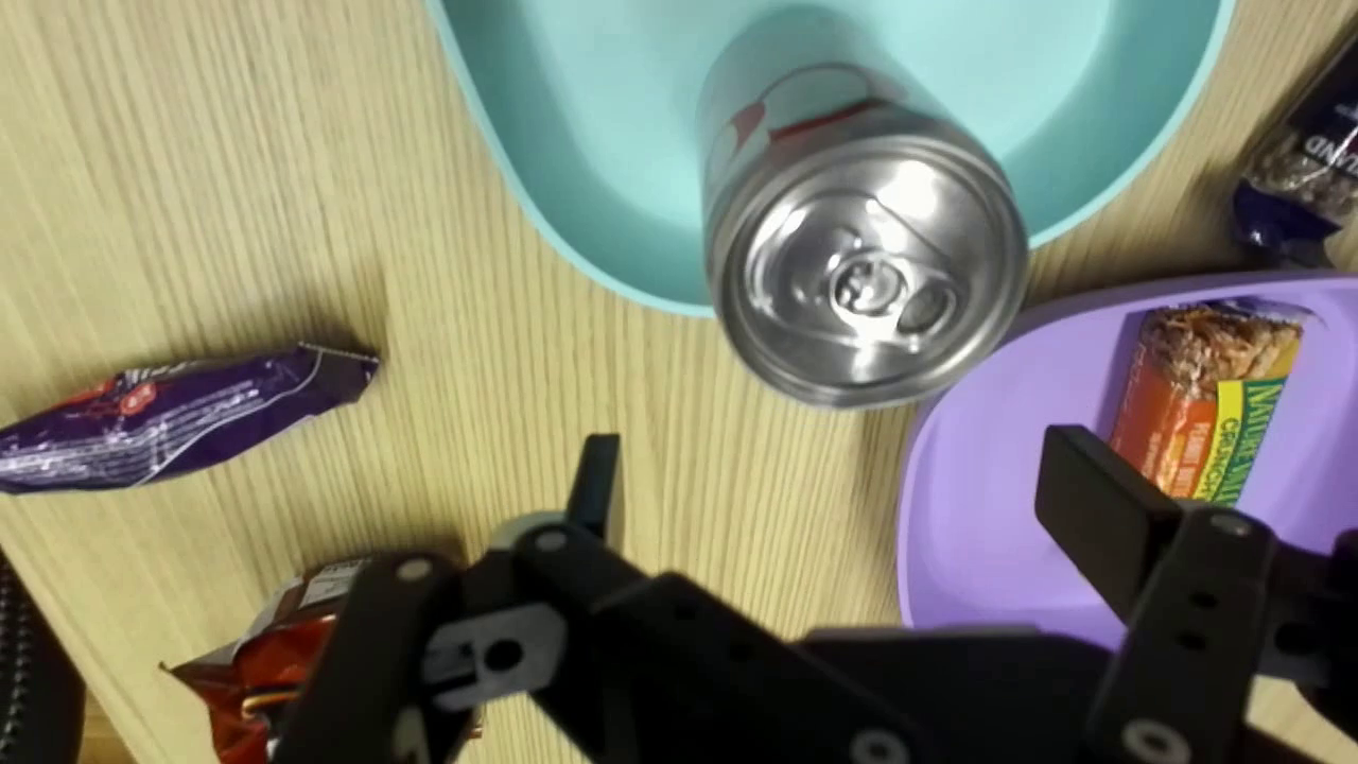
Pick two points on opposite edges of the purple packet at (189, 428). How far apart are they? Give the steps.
Physical size: about 3.4 cm
Opposite edges: (179, 364), (196, 470)
Apparent size = sqrt((196 - 179)^2 + (470 - 364)^2) = 107 px
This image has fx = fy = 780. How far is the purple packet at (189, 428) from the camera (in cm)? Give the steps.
Depth = focal length * physical size / apparent size = 780 * 3.4 / 107 = 24.8 cm
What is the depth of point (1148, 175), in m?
0.239
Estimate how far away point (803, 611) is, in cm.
35.0
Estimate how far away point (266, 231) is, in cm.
24.9
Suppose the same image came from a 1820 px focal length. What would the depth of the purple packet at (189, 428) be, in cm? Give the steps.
Depth = focal length * physical size / apparent size = 1820 * 3.4 / 107 = 57.8 cm
